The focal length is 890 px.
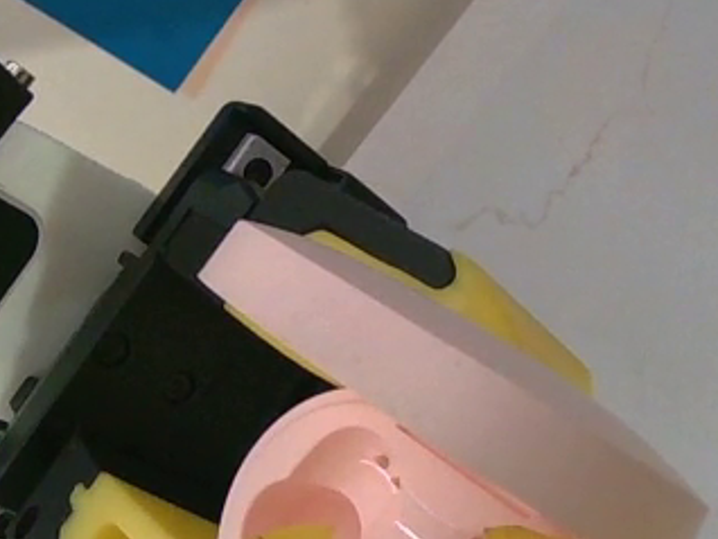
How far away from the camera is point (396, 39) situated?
2.432ft

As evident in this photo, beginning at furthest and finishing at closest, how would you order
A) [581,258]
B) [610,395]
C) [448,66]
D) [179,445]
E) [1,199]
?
[448,66]
[581,258]
[610,395]
[179,445]
[1,199]

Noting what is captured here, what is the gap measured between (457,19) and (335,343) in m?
0.65

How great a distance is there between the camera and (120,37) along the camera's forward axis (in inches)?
25.49

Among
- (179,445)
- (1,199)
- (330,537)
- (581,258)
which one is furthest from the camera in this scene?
(581,258)

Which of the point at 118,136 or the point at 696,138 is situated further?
the point at 118,136

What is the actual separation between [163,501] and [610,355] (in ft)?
1.21

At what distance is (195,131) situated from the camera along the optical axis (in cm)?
71.0

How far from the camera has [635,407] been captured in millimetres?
456

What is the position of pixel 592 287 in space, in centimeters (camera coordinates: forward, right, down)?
(50.3, 13.4, 1.0)

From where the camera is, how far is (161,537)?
134 mm

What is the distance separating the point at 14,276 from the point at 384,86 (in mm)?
622

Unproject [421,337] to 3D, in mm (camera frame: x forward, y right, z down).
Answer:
(93, 7, 7)

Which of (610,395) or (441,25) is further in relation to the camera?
(441,25)

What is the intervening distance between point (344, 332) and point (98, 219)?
9.2 centimetres

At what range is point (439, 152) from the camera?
2.113 ft

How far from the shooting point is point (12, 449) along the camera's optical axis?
16.7 cm

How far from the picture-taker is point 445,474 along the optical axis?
0.349 feet

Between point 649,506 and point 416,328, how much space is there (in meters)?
0.03

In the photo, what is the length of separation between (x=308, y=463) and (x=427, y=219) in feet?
1.68

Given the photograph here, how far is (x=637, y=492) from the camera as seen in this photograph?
87 mm

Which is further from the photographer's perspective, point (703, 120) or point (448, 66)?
point (448, 66)

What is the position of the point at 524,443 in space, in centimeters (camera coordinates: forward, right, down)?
(8.9, 1.7, 1.8)
